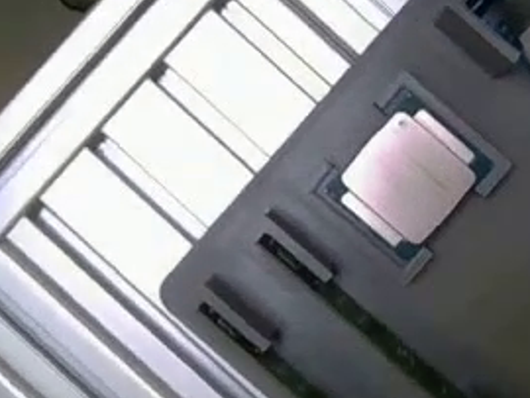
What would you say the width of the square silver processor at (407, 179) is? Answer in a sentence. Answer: The square silver processor at (407, 179) measures 0.049 m across.
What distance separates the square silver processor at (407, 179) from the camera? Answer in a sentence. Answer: Relative to the camera, the square silver processor at (407, 179) sits at a depth of 0.303 m.
